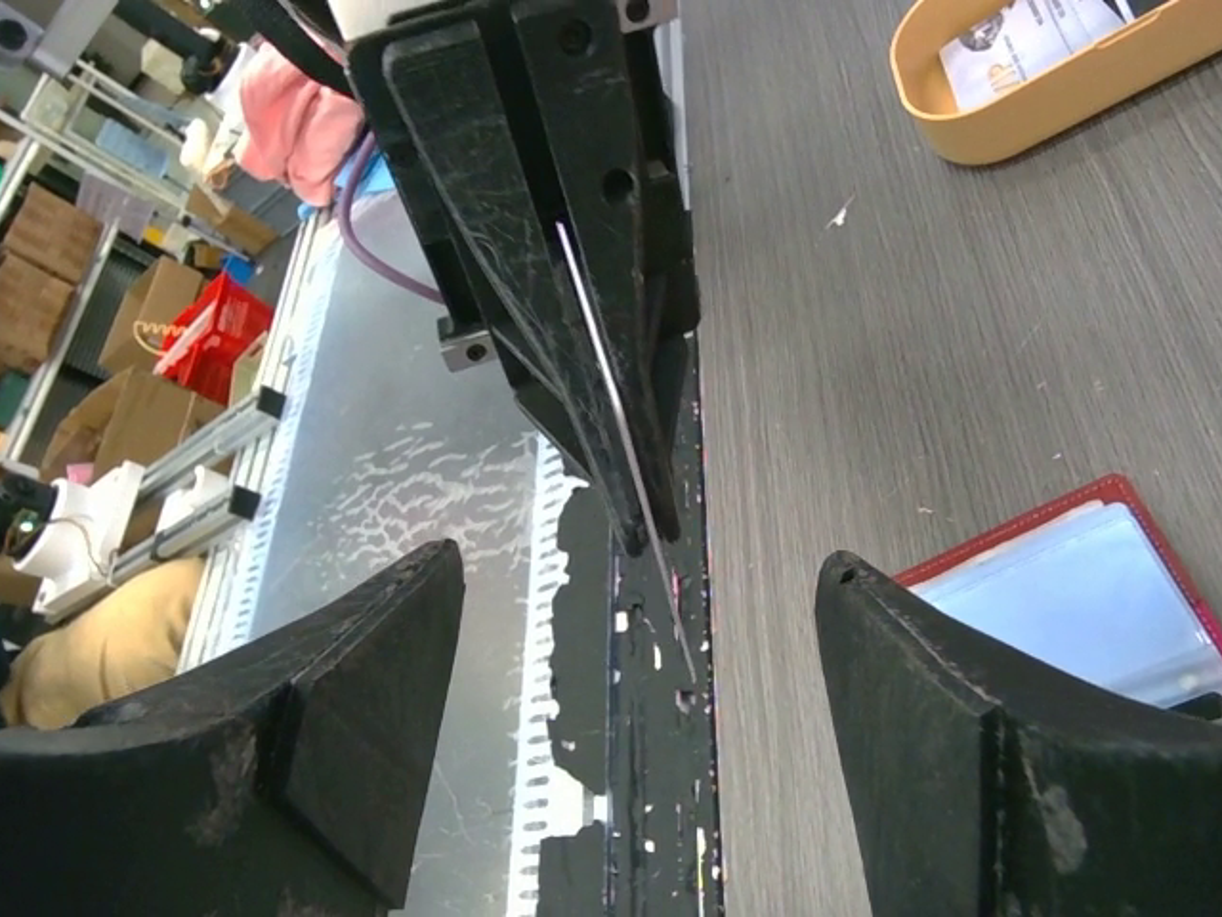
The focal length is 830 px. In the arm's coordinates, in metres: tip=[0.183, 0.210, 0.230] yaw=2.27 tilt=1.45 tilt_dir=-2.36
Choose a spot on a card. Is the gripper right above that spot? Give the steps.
Card: pixel (610, 396)
Spot straight below the gripper: (986, 769)
Offset right in the image ≈ -0.013 m
Offset up in the image ≈ 0.049 m
Image right, in the arm's axes = (cos(yaw), sin(yaw)) = (cos(2.27), sin(2.27)) = (-0.644, 0.765)
Image up, in the arm's axes = (-sin(yaw), cos(yaw)) = (-0.765, -0.644)
Move = offset right * image right + offset up * image up = -0.013 * (-0.644, 0.765) + 0.049 * (-0.765, -0.644) = (-0.029, -0.042) m
Target = tip + move = (0.183, 0.210) + (-0.029, -0.042) = (0.154, 0.168) m
Distance to move = sqrt((-0.029)^2 + (-0.042)^2) = 0.051 m
Lined up (within 0.02 m)? 0.051 >= 0.02, so no
